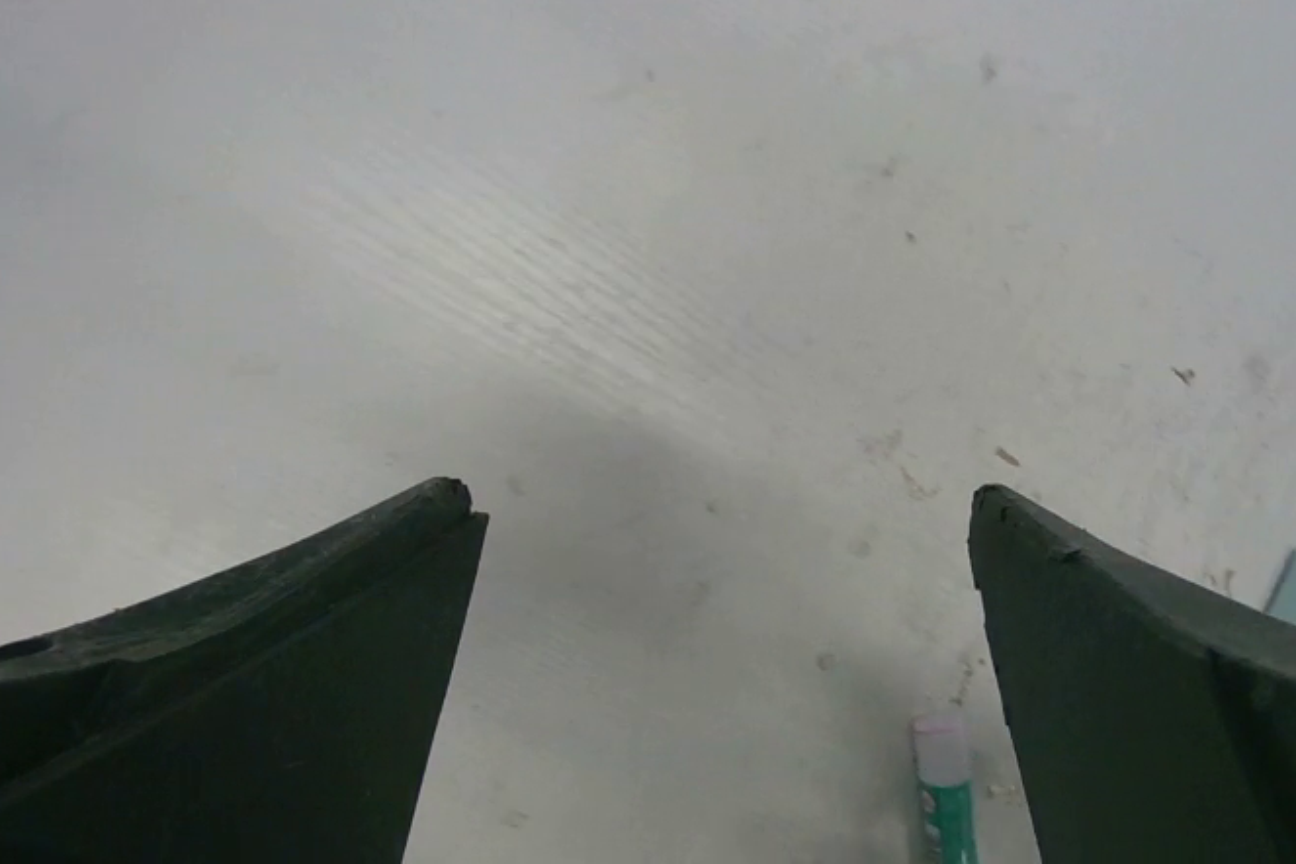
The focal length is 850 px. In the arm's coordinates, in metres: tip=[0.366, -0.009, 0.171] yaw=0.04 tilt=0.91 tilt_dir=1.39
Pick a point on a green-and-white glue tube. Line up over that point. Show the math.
Green-and-white glue tube: at (939, 728)
Where the gripper would land: (615, 449)
Offset right in the image ~ 0.127 m
Offset up in the image ~ -0.111 m
Image right, in the arm's axes = (cos(yaw), sin(yaw)) = (cos(0.04), sin(0.04)) = (0.999, 0.040)
Image up, in the arm's axes = (-sin(yaw), cos(yaw)) = (-0.040, 0.999)
Move = offset right * image right + offset up * image up = 0.127 * (0.999, 0.040) + (-0.111) * (-0.040, 0.999) = (0.131, -0.106) m
Goal = tip + move = (0.366, -0.009) + (0.131, -0.106) = (0.497, -0.115) m
Length of the move = sqrt(0.131**2 + (-0.106)**2) = 0.169 m
Lined up to begin with (within 0.02 m)? 0.169 >= 0.02, so no
